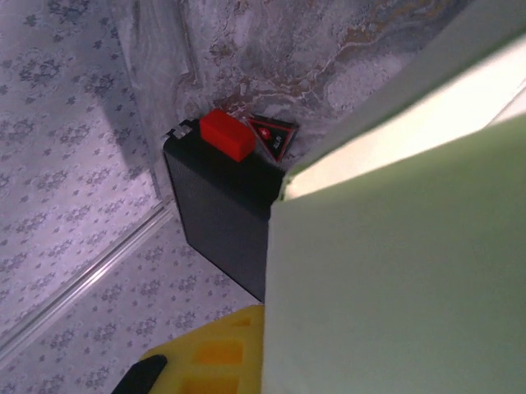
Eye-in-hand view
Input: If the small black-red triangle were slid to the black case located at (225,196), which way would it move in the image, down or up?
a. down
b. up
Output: a
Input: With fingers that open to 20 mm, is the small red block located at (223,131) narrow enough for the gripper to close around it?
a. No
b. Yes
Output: a
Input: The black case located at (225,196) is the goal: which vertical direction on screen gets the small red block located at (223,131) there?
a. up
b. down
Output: b
